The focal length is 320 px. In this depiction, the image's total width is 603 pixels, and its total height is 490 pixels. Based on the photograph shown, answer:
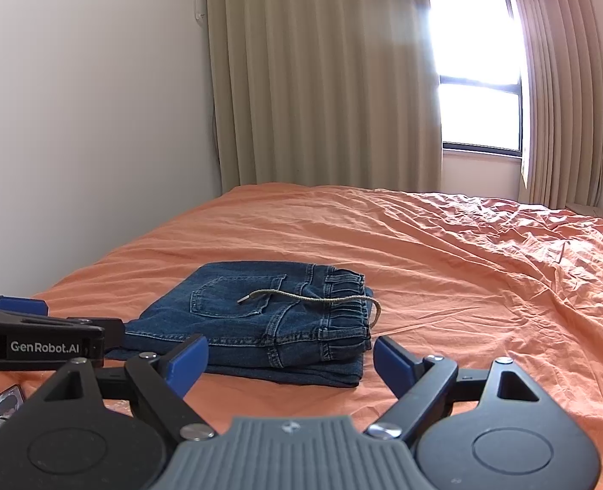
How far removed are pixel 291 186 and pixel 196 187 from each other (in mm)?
756

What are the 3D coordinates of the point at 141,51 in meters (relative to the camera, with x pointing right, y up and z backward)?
(-0.781, 0.975, -1.220)

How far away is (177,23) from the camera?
1.431 m

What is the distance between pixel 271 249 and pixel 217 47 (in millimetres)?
1753

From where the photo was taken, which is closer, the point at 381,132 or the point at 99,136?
the point at 99,136

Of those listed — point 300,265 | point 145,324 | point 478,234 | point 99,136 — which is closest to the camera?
point 145,324

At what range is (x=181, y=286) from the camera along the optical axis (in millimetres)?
528

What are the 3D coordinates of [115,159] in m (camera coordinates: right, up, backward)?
(-0.809, 0.387, -1.186)

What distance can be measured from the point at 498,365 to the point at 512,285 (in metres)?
0.567

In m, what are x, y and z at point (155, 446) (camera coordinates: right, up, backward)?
(-0.028, -0.039, -0.048)

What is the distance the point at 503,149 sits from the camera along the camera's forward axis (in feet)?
5.531

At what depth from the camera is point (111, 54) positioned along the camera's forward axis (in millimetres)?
1040

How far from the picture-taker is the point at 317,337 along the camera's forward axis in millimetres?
355

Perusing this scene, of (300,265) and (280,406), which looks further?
(300,265)

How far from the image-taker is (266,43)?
1.689 m

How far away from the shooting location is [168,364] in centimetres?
8.8

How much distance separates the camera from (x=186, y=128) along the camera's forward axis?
1.687m

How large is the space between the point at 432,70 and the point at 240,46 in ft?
3.859

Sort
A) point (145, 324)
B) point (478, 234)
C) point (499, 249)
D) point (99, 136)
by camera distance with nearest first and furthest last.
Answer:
point (145, 324)
point (499, 249)
point (478, 234)
point (99, 136)

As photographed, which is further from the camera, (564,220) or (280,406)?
(564,220)

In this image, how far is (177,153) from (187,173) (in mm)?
150

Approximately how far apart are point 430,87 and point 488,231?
43.95 inches

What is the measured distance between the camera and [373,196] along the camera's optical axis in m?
1.184
